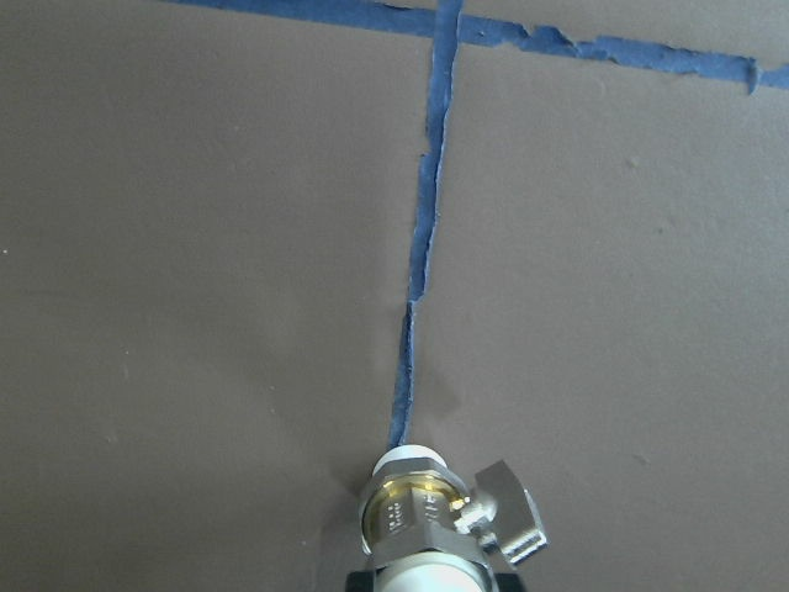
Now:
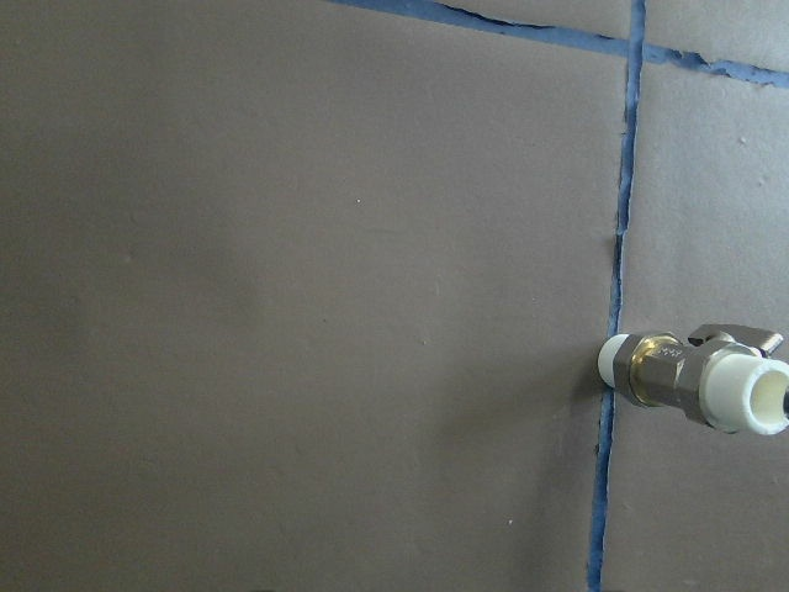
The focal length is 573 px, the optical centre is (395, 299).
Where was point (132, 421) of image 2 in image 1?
out of view
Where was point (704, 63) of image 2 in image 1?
[568, 43]
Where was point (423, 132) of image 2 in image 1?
[98, 157]
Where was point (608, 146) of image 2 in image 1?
[395, 173]
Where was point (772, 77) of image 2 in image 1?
[695, 61]
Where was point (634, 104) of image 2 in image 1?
[441, 110]
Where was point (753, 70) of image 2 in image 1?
[662, 52]
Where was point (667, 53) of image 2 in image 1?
[503, 29]
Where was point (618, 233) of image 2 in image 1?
[408, 301]
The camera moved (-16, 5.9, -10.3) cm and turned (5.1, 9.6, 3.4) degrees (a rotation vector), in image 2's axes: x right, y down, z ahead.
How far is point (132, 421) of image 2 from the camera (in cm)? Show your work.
Same point in image 1: out of view, so can't triangulate
Depth by eye ≈ 26.5 cm
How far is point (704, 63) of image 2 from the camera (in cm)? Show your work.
Same point in image 1: (568, 43)
Lens distortion: small
Corrected for the turn = (568, 43) rotated by (-5.1, -9.6, -3.4) degrees = (451, 103)
Disparity in x = 451 − 704 = -253 px
Pixels from centre = 451 − 395 = 56 px
Depth = (focal length × move right − pixels from centre × move ahead) ÷ disparity = (573 × (-16) − 56 × (-10.3)) ÷ (-253) = (-9168 − (-576.8)) ÷ (-253) = -8591.2 ÷ (-253) = 34.0 cm
